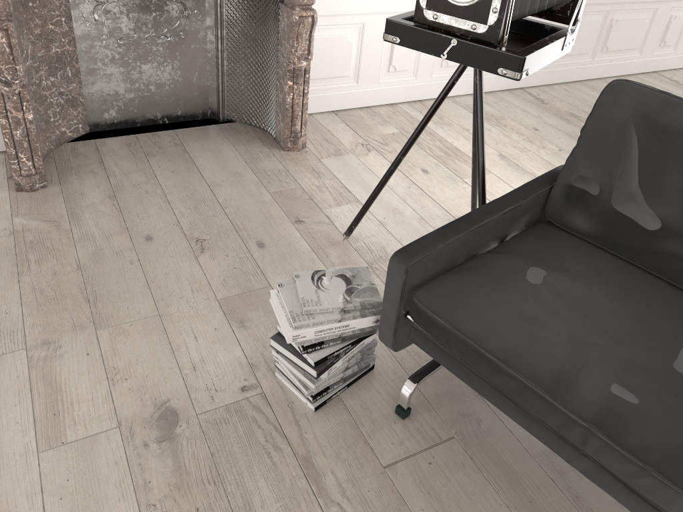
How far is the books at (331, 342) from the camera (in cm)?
187.8
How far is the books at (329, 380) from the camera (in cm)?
196.0
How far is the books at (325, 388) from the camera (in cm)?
197.3
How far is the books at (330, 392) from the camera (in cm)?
198.2
